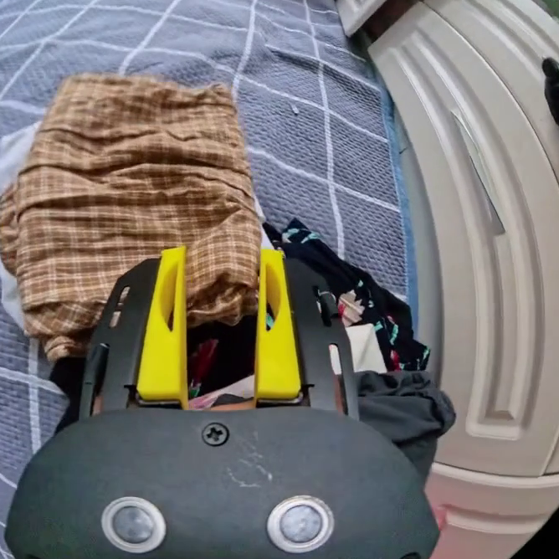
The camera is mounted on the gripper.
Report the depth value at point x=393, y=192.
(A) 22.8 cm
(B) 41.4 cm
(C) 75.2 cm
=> B
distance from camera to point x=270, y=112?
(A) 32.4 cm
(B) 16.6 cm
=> A
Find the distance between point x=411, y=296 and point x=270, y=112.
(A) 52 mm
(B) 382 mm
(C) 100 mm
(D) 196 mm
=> B
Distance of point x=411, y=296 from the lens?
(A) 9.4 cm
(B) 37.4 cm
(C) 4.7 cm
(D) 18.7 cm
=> B
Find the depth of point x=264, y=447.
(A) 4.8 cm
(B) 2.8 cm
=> A
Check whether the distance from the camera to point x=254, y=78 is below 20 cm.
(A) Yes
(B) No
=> B
